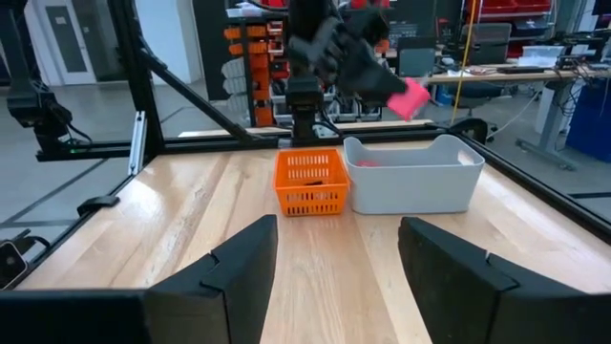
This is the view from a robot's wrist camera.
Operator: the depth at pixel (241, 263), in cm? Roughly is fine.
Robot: 7 cm
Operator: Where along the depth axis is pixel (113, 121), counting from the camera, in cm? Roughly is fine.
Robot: 334 cm
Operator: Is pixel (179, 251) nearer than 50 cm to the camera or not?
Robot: yes
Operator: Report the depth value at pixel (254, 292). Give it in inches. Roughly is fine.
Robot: 3 in
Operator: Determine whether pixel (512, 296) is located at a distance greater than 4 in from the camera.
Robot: no
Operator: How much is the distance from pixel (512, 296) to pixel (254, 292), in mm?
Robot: 55 mm
